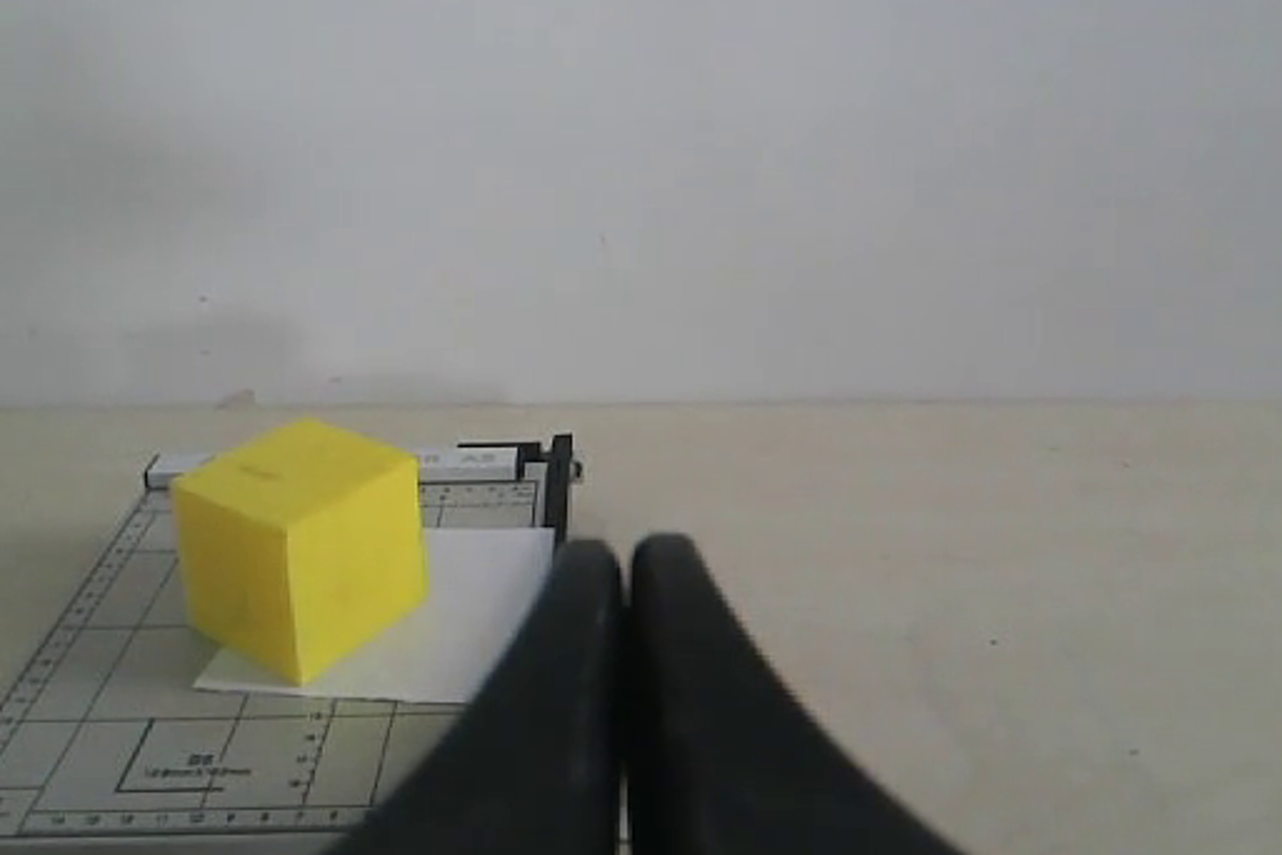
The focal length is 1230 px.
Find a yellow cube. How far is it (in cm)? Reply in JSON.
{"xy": [303, 541], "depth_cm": 40.2}
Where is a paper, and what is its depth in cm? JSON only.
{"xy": [456, 626], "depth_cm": 44.5}
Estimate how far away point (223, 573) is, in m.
0.42
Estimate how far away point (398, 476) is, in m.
0.43
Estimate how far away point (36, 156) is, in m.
0.65
